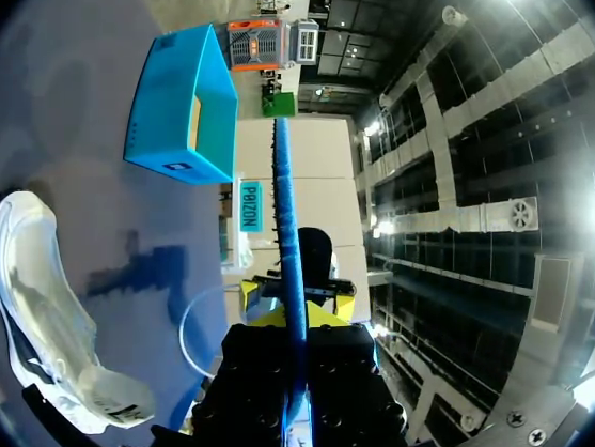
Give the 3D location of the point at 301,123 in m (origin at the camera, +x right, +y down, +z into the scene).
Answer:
(0.049, -1.227, 2.590)

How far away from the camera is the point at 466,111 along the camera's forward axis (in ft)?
11.324

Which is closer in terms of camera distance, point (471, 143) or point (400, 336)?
point (471, 143)

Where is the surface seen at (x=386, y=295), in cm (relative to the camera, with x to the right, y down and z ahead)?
(303.4, 250.3, 708.5)

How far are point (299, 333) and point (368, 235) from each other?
8.177 m

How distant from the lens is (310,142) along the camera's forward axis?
101.13 inches

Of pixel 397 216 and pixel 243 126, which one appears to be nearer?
pixel 243 126

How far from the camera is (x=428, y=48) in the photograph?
4006mm

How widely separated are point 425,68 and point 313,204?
18.386 feet

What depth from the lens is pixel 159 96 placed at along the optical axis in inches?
12.11

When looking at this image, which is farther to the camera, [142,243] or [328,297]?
[142,243]

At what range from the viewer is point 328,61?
6.301m

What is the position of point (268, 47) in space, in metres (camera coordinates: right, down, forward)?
(-0.389, -2.280, 2.271)

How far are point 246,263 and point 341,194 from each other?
131.5 centimetres

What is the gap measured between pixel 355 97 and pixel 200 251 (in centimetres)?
862.7

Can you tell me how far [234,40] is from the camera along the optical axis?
212.1 cm

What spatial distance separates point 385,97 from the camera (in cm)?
660.1

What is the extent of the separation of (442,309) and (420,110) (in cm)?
544.8

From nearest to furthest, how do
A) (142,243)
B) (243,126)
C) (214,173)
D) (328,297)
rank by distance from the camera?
(328,297) → (142,243) → (214,173) → (243,126)

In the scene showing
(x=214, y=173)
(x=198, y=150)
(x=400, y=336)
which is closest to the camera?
(x=214, y=173)

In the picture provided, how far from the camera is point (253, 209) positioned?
5.881ft

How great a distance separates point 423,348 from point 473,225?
3.672 m

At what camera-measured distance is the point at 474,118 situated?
3255 mm
